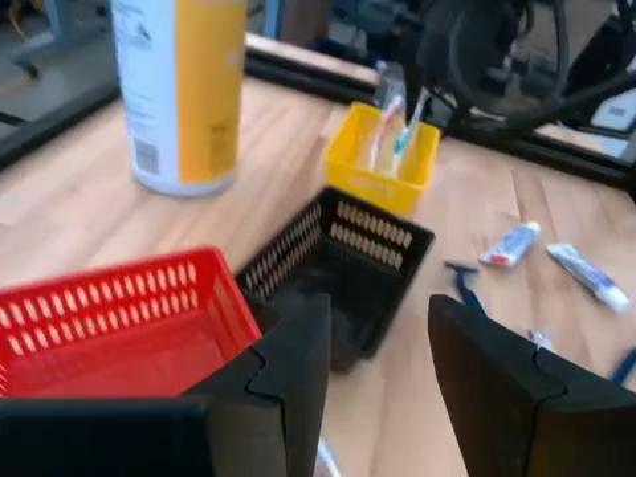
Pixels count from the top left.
the yellow bin near x=390, y=192 horizontal side vs hand = right
fingertip distance (the black bin near x=346, y=252) (inches) = 12.2
